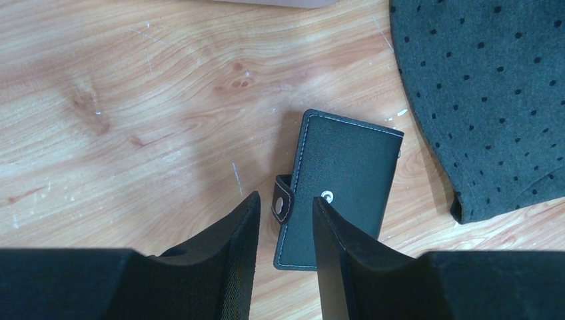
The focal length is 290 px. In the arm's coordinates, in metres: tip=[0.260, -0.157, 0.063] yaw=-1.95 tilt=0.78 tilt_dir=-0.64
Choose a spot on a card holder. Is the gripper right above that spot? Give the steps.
Card holder: at (348, 149)
Spot straight below the gripper: (274, 186)
Gap right in the image ≈ 0.047 m
Gap up in the image ≈ 0.023 m
Image right, in the arm's axes = (cos(yaw), sin(yaw)) = (cos(-1.95), sin(-1.95)) = (-0.370, -0.929)
Image up, in the arm's axes = (-sin(yaw), cos(yaw)) = (0.929, -0.370)
Move = gap right × image right + gap up × image up = 0.047 × (-0.370, -0.929) + 0.023 × (0.929, -0.370) = (0.004, -0.052) m
Goal = tip + move = (0.260, -0.157) + (0.004, -0.052) = (0.264, -0.209) m
Length of the move = √(0.004² + (-0.052)²) = 0.052 m
Lined up (within 0.02 m)? 0.052 ≥ 0.02, so no
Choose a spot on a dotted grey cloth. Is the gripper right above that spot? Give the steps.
Dotted grey cloth: at (479, 48)
Spot straight below the gripper: (274, 186)
Gap right in the image ≈ 0.150 m
Gap up in the image ≈ 0.096 m
Image right, in the arm's axes = (cos(yaw), sin(yaw)) = (cos(-1.95), sin(-1.95)) = (-0.370, -0.929)
Image up, in the arm's axes = (-sin(yaw), cos(yaw)) = (0.929, -0.370)
Move = gap right × image right + gap up × image up = 0.150 × (-0.370, -0.929) + 0.096 × (0.929, -0.370) = (0.034, -0.175) m
Goal = tip + move = (0.260, -0.157) + (0.034, -0.175) = (0.294, -0.332) m
Length of the move = √(0.034² + (-0.175)²) = 0.178 m
Lined up (within 0.02 m)? 0.178 ≥ 0.02, so no
